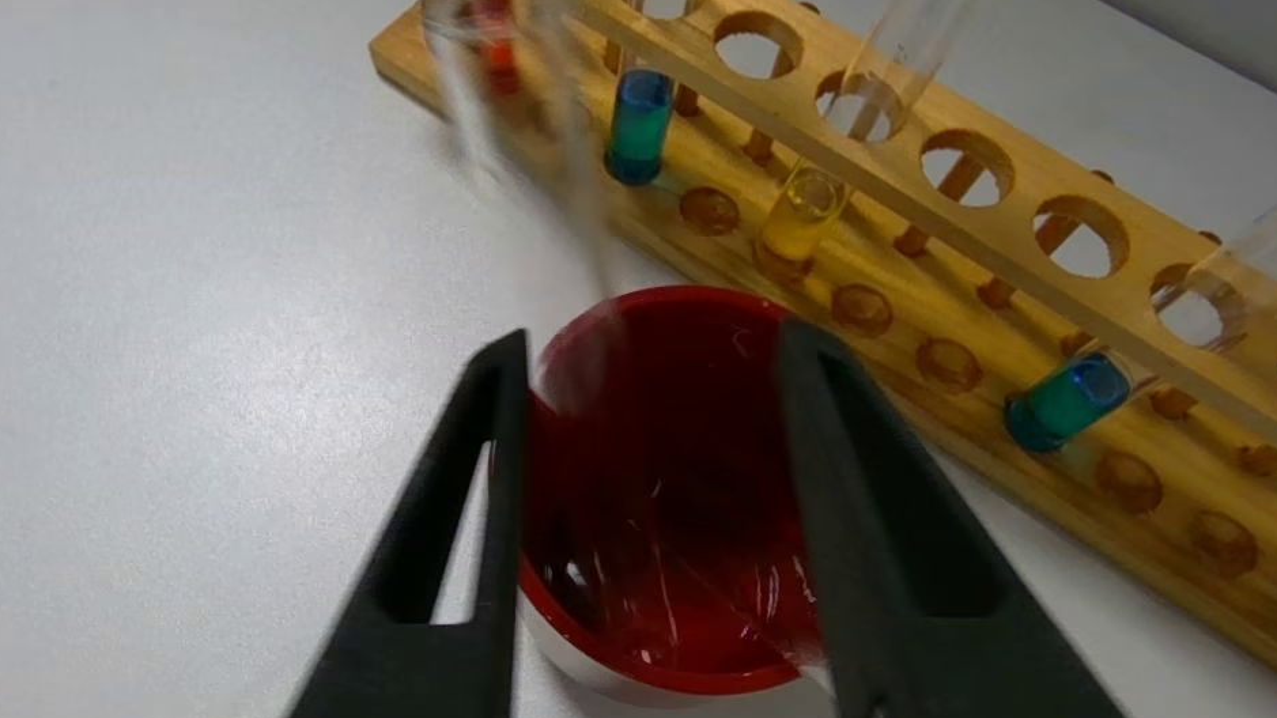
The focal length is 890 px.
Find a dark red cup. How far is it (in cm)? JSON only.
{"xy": [661, 499], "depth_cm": 24.0}
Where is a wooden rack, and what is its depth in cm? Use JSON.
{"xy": [1204, 529], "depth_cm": 25.4}
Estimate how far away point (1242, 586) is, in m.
0.246
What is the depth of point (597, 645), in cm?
15.6
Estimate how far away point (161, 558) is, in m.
0.243
